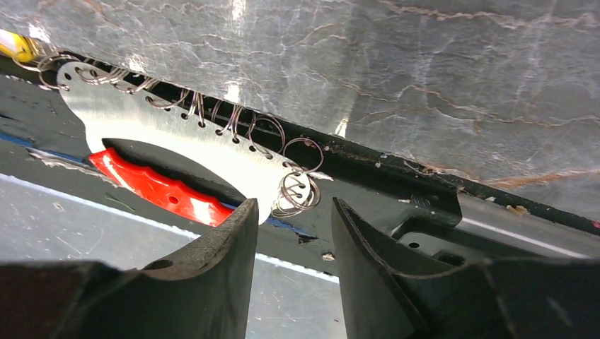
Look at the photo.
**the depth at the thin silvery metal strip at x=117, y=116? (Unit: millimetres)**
172 mm

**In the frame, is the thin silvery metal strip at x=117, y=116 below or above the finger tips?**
above

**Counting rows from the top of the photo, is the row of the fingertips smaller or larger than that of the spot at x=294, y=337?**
smaller

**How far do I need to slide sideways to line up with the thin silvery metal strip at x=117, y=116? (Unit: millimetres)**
left: 100 mm

